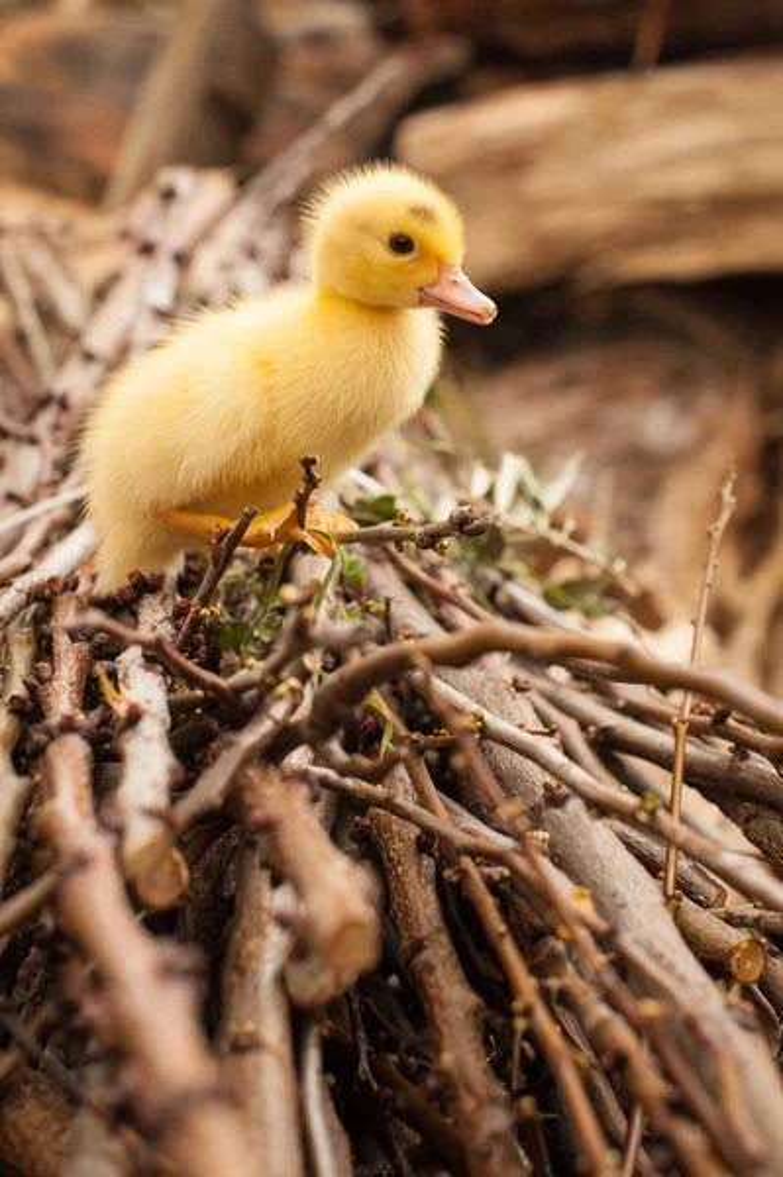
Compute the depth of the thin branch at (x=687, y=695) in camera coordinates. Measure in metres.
0.381 m.
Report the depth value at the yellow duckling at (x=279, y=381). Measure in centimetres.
38.6 cm.
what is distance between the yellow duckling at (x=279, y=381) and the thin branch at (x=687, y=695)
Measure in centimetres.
12.0 cm.
